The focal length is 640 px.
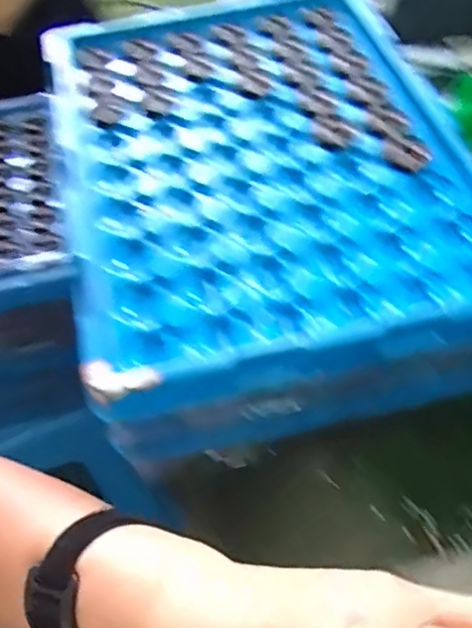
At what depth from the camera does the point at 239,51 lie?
529 millimetres

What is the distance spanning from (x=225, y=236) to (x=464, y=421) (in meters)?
0.19

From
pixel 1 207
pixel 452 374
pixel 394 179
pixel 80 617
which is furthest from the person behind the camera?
pixel 1 207

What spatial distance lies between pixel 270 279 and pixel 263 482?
135 mm

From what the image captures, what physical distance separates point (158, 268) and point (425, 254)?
6.51 inches

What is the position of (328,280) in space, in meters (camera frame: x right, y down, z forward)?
(0.056, -0.020, 0.383)

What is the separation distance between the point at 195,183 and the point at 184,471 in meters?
0.20

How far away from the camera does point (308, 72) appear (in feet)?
1.67

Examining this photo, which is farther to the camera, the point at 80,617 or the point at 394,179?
the point at 394,179

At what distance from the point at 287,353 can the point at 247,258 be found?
0.279 ft

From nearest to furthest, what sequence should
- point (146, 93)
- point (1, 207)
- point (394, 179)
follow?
point (394, 179), point (146, 93), point (1, 207)

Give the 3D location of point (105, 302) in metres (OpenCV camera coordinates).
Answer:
(-0.076, -0.007, 0.374)

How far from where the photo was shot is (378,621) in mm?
209

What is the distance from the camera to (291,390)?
1.168ft

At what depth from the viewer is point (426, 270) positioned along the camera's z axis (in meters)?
0.39

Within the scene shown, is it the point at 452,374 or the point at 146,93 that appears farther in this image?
the point at 146,93

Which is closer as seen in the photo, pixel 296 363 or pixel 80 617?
pixel 80 617

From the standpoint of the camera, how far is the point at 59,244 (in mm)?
604

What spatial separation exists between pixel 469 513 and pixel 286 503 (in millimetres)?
114

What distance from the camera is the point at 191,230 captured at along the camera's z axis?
0.41 meters

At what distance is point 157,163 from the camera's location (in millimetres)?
461

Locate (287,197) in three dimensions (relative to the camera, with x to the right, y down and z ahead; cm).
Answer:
(3.5, -7.8, 43.2)

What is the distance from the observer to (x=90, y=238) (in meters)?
0.41
